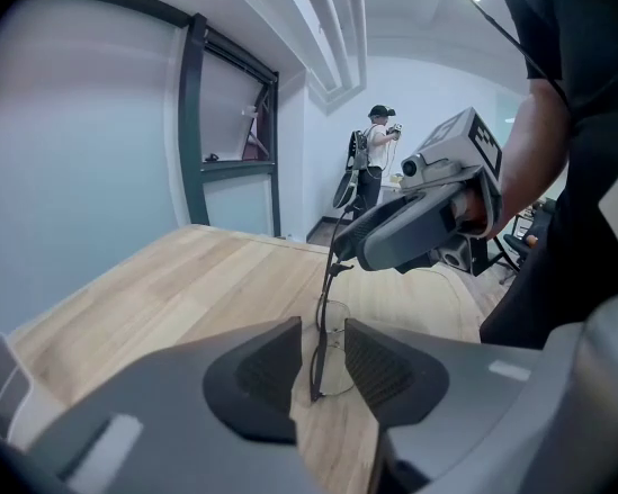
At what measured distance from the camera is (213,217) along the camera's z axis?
1.090m

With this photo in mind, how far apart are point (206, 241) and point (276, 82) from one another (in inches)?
67.67

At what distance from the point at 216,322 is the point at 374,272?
0.935 ft

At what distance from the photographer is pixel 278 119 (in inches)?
54.46

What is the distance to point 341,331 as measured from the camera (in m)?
0.209

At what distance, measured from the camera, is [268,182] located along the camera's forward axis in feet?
5.472

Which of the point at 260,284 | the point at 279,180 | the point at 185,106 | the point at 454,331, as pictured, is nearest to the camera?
the point at 454,331

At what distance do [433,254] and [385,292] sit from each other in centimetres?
13.5

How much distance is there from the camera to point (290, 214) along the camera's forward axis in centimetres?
180.2

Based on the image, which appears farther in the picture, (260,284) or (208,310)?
(260,284)

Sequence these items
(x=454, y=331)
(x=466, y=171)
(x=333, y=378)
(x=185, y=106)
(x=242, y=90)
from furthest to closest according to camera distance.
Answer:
1. (x=242, y=90)
2. (x=185, y=106)
3. (x=454, y=331)
4. (x=333, y=378)
5. (x=466, y=171)

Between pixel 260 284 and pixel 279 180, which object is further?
pixel 279 180

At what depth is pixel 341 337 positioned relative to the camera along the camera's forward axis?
0.661 feet

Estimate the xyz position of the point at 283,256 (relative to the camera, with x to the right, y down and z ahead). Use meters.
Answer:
(-0.058, 0.020, 0.377)

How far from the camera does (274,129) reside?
1419 millimetres

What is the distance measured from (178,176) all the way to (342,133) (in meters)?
2.250

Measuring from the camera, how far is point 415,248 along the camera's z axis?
0.105 meters

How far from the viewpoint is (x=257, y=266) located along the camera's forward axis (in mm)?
342

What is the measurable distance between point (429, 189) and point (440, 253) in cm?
7.1

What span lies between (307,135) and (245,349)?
182.7 cm

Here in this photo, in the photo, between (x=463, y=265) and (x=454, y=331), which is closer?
(x=463, y=265)

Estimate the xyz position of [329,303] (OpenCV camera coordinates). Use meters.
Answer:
(0.031, 0.087, 0.255)

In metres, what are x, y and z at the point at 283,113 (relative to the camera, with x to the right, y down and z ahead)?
(-0.266, -1.269, 1.340)
